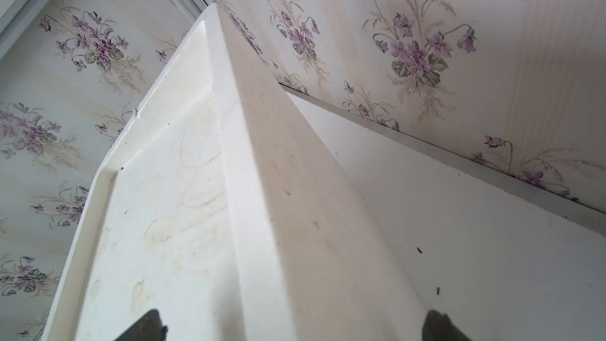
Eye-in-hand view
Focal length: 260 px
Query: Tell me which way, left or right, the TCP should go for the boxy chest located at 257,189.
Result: With respect to the fingers, the boxy chest located at 257,189 is located on the left.
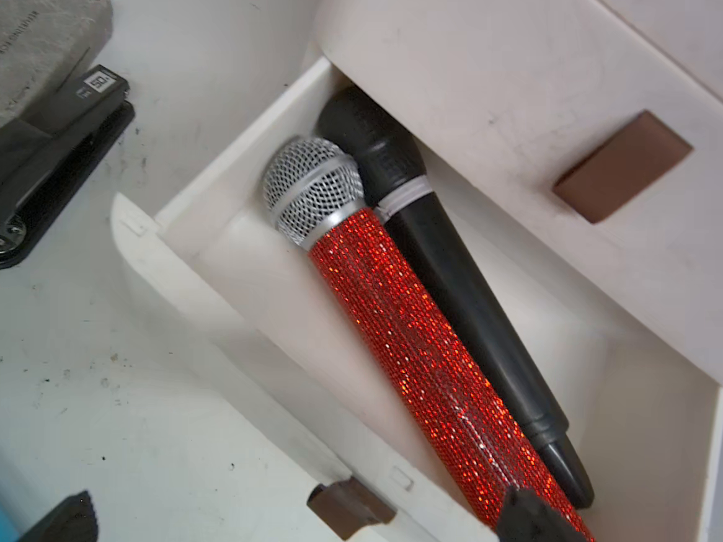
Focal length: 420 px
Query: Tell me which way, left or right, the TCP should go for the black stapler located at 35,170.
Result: With respect to the fingers, the black stapler located at 35,170 is located on the left.
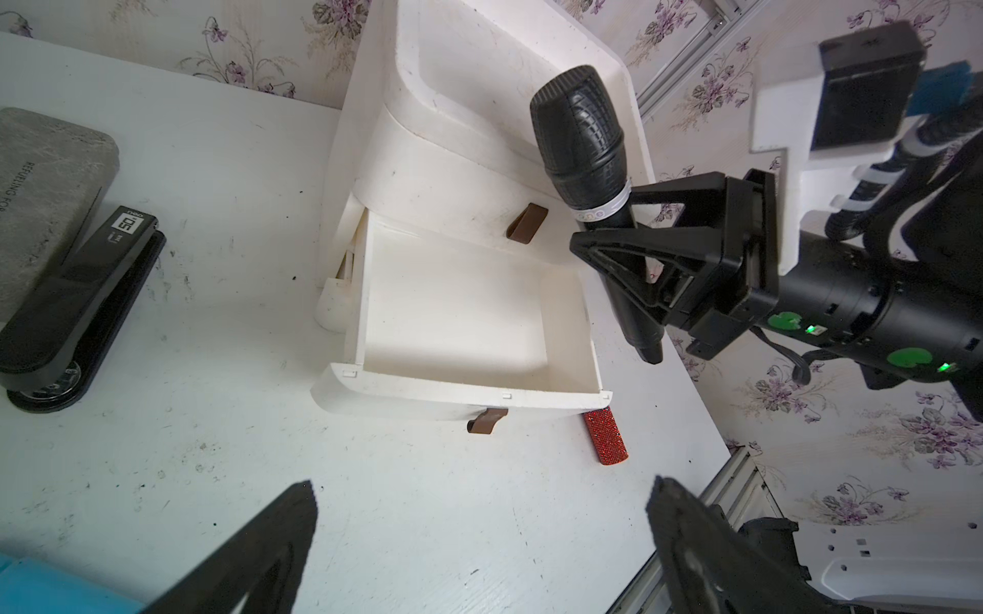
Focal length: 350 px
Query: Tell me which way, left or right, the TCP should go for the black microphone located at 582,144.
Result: With respect to the fingers, the black microphone located at 582,144 is located on the right.
